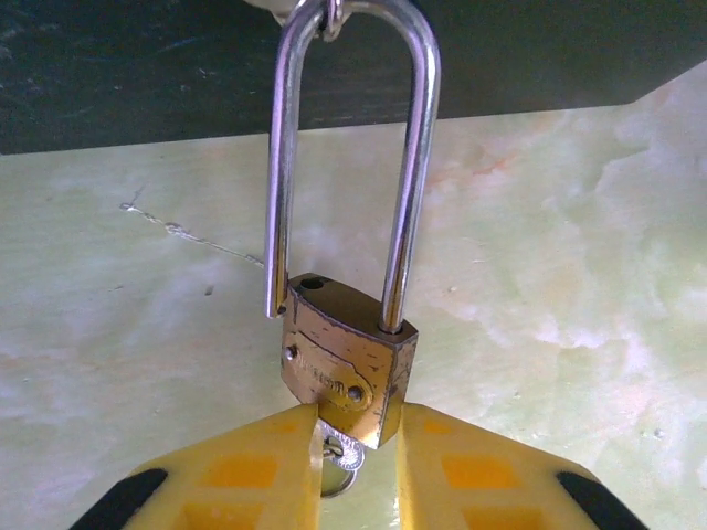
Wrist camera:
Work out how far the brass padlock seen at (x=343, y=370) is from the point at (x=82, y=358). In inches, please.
I get 2.4 in.
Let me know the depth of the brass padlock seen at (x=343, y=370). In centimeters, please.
That's 8.4 cm.
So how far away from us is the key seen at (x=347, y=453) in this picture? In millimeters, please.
Its depth is about 96 mm.
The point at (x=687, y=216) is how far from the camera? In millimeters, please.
The point at (x=687, y=216) sits about 139 mm away.
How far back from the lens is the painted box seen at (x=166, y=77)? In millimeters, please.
It's about 80 mm away.
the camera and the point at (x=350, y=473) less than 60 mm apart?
no
